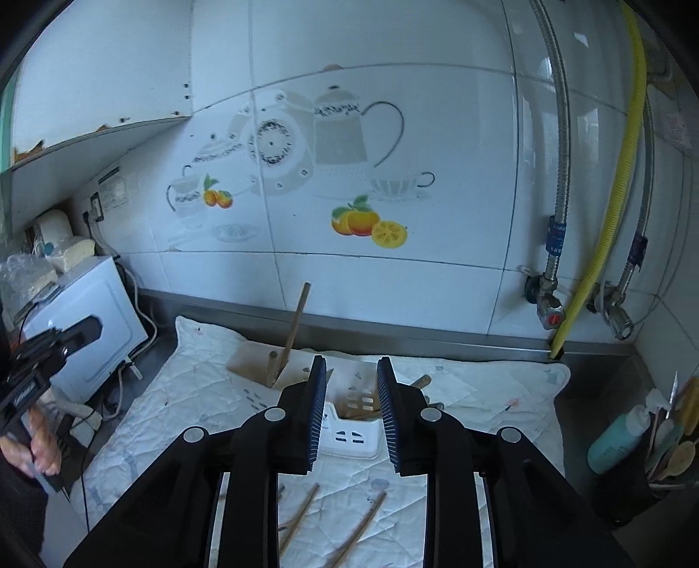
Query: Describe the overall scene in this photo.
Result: A black two-jawed gripper reaches over a white quilted cloth on a counter, where a white plastic holder and several thin wooden sticks or chopsticks lie. Behind it is a white tiled wall decorated with pictures of fruit and a coffee pot, with hoses and a yellow pipe on the right. At the left, a hand holds another black device near a white appliance.
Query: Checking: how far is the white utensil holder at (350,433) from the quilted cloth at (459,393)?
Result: 0.198 meters
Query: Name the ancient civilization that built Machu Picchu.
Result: The Inca
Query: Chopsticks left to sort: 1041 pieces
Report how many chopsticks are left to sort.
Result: 1041 pieces
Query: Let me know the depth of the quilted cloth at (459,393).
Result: 0.385 meters
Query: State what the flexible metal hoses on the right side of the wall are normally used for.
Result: Carrying water
